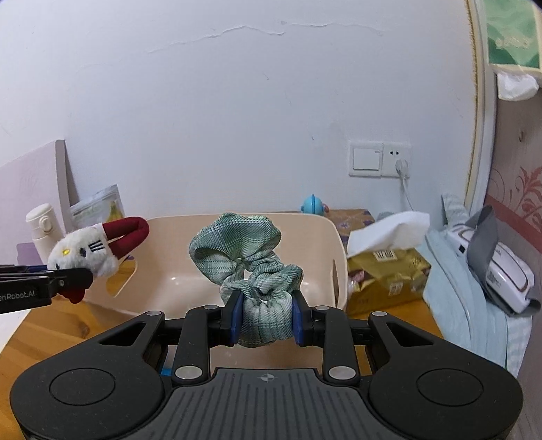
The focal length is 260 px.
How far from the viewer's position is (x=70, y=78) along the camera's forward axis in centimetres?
48.4

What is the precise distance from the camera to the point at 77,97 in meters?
0.513

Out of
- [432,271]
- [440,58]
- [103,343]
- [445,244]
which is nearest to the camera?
[103,343]

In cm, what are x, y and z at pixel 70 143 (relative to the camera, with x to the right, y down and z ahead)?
(-58.0, -23.6, 57.1)

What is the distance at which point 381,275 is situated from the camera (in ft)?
1.022

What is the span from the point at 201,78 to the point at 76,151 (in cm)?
42.8

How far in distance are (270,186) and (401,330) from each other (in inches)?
22.69

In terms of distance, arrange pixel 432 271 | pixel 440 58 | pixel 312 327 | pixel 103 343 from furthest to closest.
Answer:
pixel 440 58 > pixel 432 271 > pixel 312 327 > pixel 103 343

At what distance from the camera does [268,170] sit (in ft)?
2.035

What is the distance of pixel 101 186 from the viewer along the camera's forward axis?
634mm

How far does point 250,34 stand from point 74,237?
1.767ft

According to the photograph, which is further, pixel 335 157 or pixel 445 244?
pixel 335 157

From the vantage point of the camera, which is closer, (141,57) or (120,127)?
(141,57)

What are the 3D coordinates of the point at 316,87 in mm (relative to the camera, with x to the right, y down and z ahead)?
(103, -301, 531)

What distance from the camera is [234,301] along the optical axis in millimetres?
114

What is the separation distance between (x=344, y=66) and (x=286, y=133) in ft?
0.705

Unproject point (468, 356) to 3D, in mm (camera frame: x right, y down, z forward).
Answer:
(57, 38, 51)

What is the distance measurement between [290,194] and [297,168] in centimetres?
6.9

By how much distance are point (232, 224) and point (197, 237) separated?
0.022 meters

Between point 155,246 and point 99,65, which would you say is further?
point 99,65

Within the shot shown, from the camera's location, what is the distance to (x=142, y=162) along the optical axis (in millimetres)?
608

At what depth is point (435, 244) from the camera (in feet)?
1.426

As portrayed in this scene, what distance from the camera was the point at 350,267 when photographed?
0.333 m
